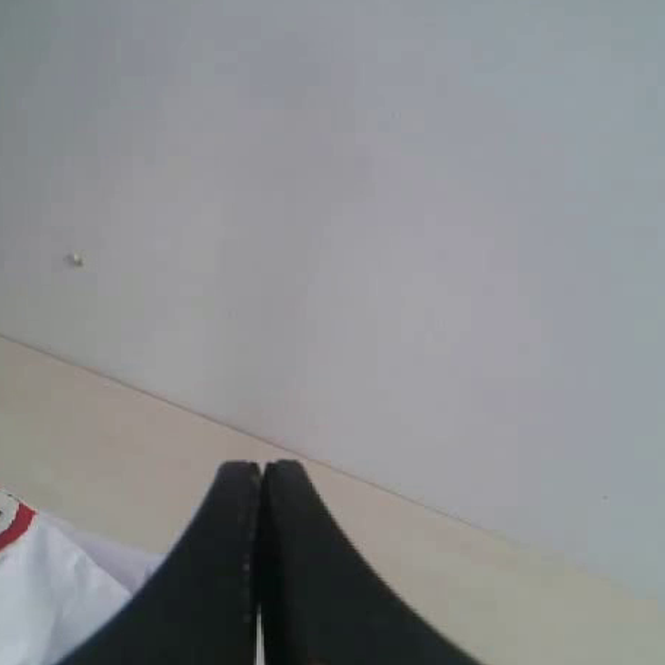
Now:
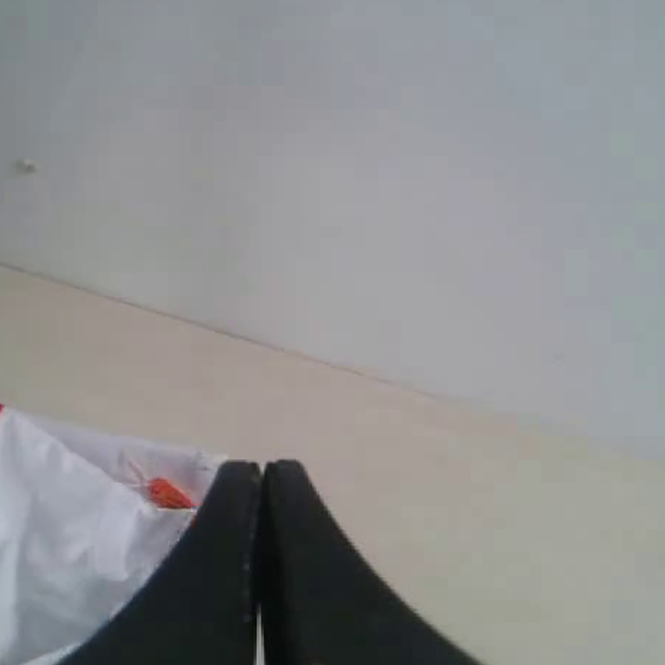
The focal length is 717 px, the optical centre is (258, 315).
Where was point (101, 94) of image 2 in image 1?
[157, 202]
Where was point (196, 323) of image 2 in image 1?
[230, 426]
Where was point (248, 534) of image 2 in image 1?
on the gripper
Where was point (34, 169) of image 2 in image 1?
[81, 264]
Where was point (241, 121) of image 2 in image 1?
[291, 239]
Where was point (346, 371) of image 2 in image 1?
[380, 489]
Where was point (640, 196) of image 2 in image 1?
out of view
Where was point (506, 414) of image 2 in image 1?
[545, 551]
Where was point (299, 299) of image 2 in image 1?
[336, 413]
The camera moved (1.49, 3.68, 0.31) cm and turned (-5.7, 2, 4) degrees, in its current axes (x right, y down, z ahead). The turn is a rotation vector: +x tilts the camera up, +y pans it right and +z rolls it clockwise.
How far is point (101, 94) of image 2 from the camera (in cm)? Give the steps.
Same point in image 1: (157, 202)
Lens distortion: small
Without the rotation = (157, 202) rotated by (5.7, -2, -4) degrees = (119, 135)
Parallax in y = 135 - 94 = 41 px
Pixels from centre = 135 - 315 = -180 px
Depth = (focal length * move down - pixels from centre * move ahead) / parallax = (717 * 3.68 - (-180) * 0.31) / 41 = (2638.56 - (-55.8)) / 41 = 2694.36 / 41 = 65.7 cm
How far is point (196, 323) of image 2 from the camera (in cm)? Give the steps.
Same point in image 1: (230, 426)
Lens distortion: small
Without the rotation = (230, 426) rotated by (5.7, -2, -4) degrees = (211, 357)
Parallax in y = 357 - 323 = 34 px
Pixels from centre = 357 - 315 = 42 px
Depth = (focal length * move down - pixels from centre * move ahead) / parallax = (717 * 3.68 - 42 * 0.31) / 34 = (2638.56 - 13.02) / 34 = 2625.54 / 34 = 77.2 cm
